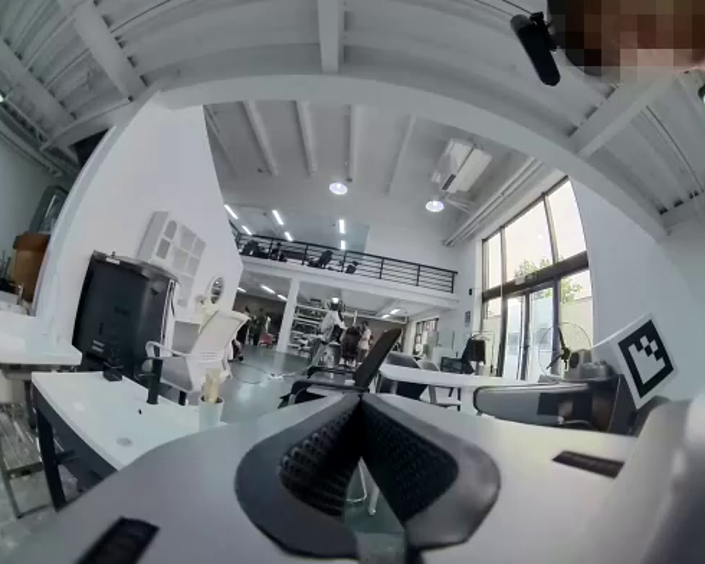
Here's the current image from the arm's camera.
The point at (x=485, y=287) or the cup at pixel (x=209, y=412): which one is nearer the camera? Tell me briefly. The cup at pixel (x=209, y=412) is closest.
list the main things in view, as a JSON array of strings ["white desks", "office chairs", "cup", "black cabinet-like box", "wall shelf", "mezzanine railing", "ceiling lights", "tall windows", "black and white square marker", "people in the background"]
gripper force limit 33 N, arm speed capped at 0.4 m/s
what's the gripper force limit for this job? The gripper force limit is 33 N.
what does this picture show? A fisheye view of a bright, high-ceilinged workspace with white desks, office chairs, a mezzanine with a black railing, and tall windows on the right.
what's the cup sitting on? The cup is on the white desk at the left.
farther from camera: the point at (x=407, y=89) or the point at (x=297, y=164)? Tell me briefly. The farther one is the point at (x=297, y=164).
